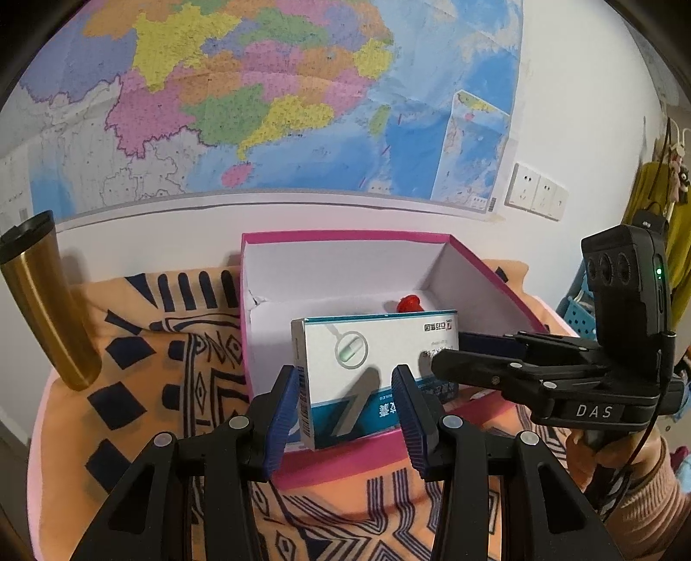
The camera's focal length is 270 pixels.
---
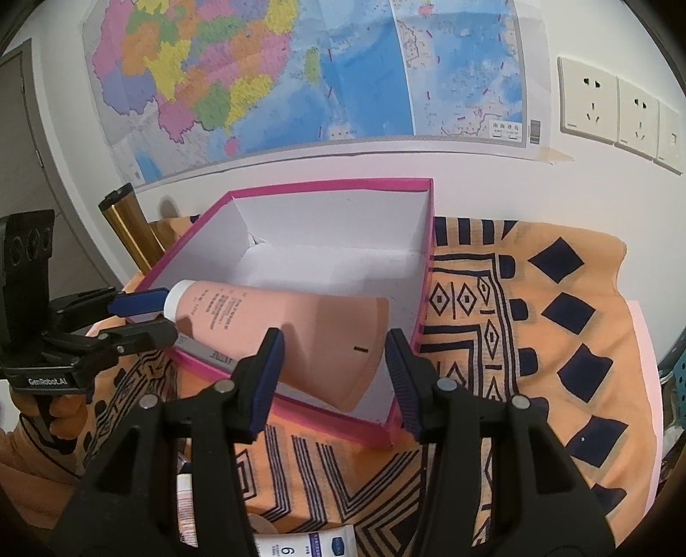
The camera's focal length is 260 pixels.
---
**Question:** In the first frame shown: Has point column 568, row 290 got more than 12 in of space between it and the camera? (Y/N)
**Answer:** Y

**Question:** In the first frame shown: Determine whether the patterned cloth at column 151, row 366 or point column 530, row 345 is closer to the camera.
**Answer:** point column 530, row 345

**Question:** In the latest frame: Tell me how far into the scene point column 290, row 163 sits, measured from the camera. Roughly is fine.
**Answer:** 14 in

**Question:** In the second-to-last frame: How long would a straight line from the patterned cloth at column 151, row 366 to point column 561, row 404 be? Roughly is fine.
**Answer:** 14 in

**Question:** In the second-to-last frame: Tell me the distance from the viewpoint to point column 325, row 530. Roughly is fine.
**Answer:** 6 in

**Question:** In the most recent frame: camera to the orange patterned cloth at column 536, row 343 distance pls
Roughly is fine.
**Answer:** 8 in

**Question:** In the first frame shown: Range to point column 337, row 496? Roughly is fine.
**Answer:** 7 in

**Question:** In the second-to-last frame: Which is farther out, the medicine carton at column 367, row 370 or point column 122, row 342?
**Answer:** point column 122, row 342

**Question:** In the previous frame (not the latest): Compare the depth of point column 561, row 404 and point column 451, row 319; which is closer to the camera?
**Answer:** point column 561, row 404

